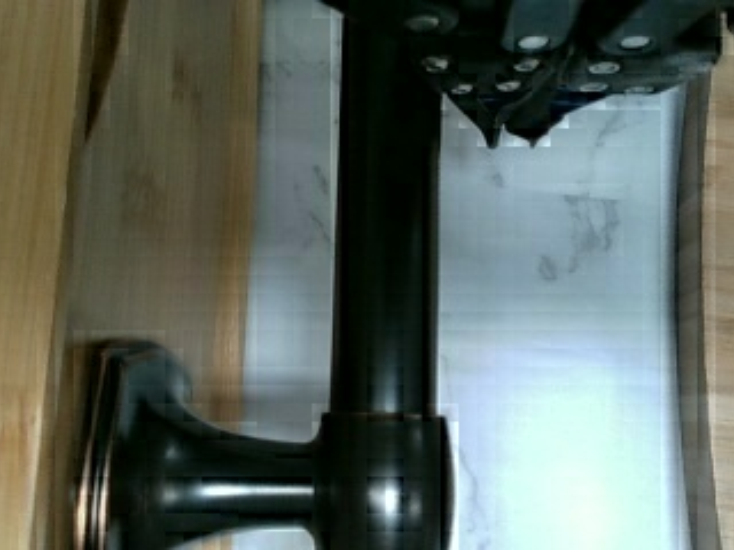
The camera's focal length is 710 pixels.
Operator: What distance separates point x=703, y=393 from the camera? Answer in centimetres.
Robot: About 19.6 centimetres.
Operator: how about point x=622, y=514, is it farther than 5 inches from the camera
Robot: Yes.
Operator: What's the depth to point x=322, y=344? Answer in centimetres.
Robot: About 21.6 centimetres.
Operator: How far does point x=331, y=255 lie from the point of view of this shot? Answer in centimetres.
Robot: About 22.0 centimetres.
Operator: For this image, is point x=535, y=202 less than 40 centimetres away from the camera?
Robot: Yes.
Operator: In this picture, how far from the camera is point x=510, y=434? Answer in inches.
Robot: About 8.3 inches.
